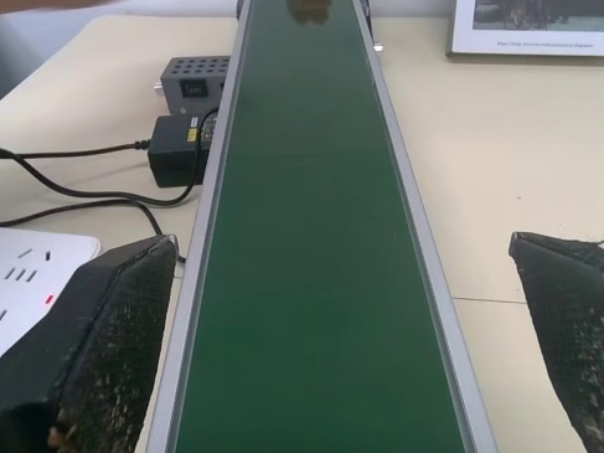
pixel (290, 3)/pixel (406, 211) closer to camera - pixel (406, 211)
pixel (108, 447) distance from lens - 7 cm
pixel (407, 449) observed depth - 14 cm
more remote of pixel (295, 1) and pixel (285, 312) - pixel (295, 1)
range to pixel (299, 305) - 18 cm
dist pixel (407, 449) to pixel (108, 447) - 10 cm
